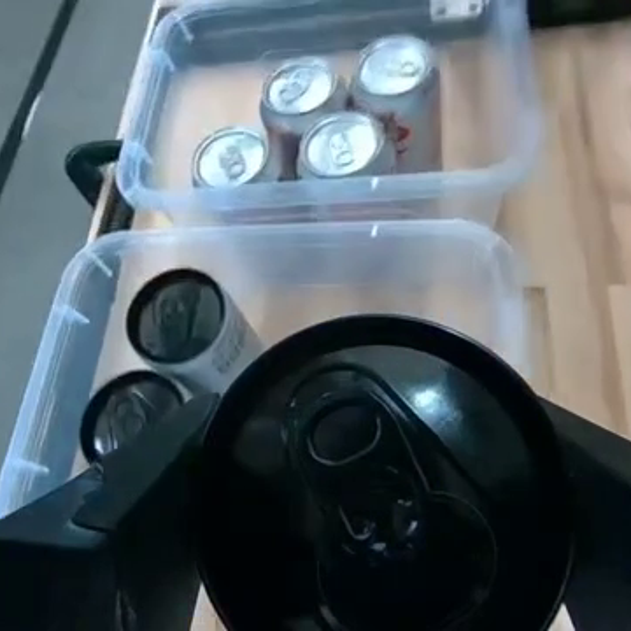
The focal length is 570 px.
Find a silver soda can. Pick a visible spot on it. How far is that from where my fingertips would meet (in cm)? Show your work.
Where the fingertips would meet: at (371, 420), depth ≈ 11.0 cm
Silver soda can: at (304, 86), depth ≈ 39.8 cm
Ahead = object depth − fingertip depth = 39.8 − 11.0 = 28.8 cm
Right of the fingertips ≈ -2.0 cm
Down from the fingertips ≈ -18.4 cm
Total distance = √(ahead² + right² + down²) = √(28.8² + (-2.0)² + (-18.4)²) = 34.2 cm
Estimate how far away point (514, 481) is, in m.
0.08
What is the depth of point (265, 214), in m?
0.34
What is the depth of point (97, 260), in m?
0.34
